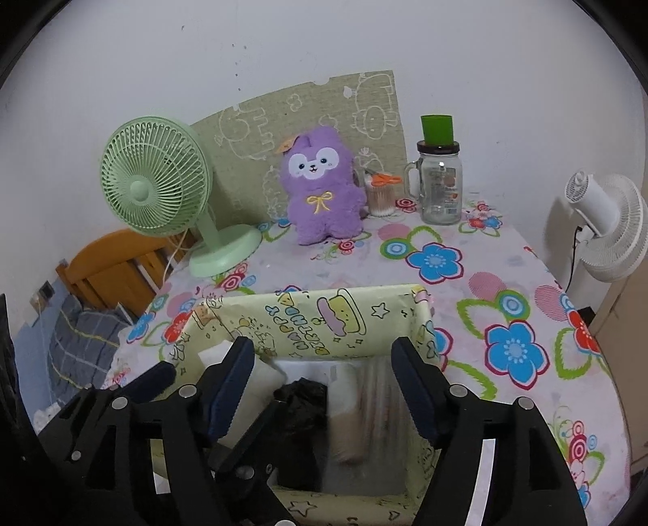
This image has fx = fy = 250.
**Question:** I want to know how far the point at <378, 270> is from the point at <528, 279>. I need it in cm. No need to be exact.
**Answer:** The distance from the point at <378, 270> to the point at <528, 279> is 22cm.

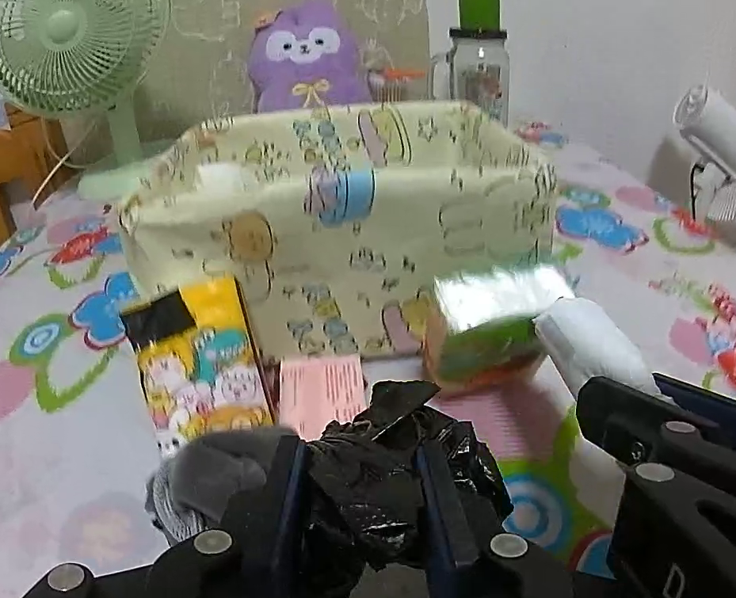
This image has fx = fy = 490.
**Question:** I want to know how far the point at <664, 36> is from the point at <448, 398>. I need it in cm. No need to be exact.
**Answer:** The distance from the point at <664, 36> to the point at <448, 398> is 83cm.

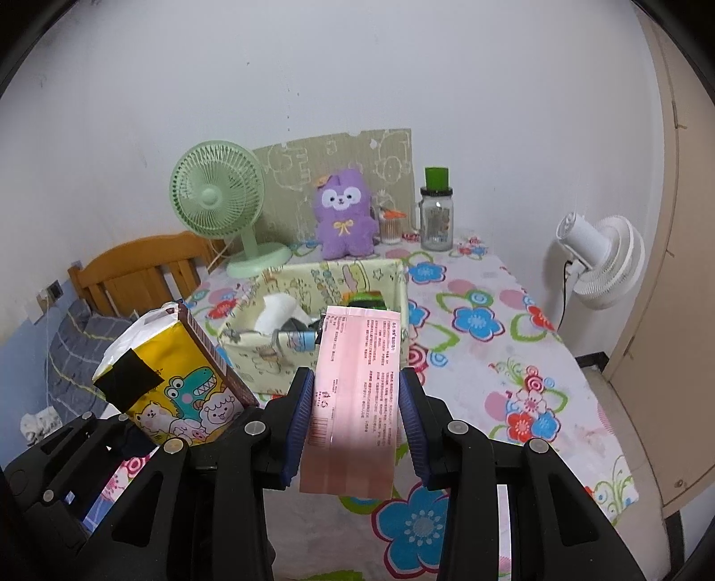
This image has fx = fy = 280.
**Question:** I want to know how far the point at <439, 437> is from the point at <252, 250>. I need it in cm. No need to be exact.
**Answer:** The distance from the point at <439, 437> to the point at <252, 250> is 65cm.

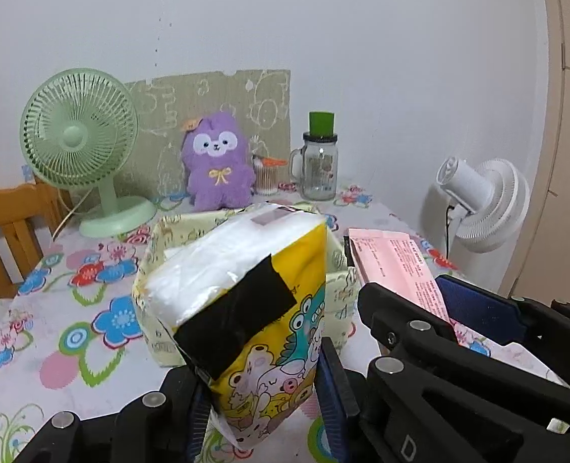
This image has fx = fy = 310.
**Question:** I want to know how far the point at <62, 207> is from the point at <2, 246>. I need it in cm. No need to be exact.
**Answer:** The distance from the point at <62, 207> to the point at <2, 246> is 28cm.

